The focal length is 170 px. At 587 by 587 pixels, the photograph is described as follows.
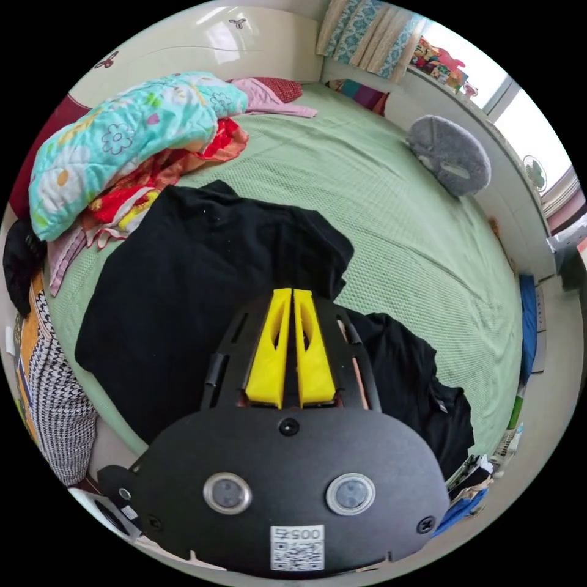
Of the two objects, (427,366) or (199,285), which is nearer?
(199,285)

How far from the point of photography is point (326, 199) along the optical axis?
29.4 cm

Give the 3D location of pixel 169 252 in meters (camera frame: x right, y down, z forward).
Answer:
(-0.169, -0.062, 0.187)

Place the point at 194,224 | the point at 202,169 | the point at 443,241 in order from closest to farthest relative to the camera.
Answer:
the point at 194,224, the point at 202,169, the point at 443,241

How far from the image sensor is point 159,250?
0.182 metres

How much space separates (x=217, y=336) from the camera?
180 millimetres

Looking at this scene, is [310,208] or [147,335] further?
[310,208]

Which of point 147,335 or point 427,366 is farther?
point 427,366

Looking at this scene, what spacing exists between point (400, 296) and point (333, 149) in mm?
426

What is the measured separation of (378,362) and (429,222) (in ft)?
1.354

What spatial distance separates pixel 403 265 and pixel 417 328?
11.9cm

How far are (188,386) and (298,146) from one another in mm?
549

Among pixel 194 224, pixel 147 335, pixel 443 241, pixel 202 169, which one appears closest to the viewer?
pixel 147 335

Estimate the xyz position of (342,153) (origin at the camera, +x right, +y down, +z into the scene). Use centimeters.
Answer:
(12.8, -40.0, 36.0)

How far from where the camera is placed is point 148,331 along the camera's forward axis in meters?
0.160

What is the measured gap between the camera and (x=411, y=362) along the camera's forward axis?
226 millimetres

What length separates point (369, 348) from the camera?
216 mm

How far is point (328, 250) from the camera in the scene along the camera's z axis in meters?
0.198

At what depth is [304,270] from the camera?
204mm

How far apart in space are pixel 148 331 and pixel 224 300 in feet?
0.349

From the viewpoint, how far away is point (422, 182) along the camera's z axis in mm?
425

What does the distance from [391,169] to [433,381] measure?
57.7 cm

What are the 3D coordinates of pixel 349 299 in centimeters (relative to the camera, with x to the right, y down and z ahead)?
(8.0, 0.2, 24.5)
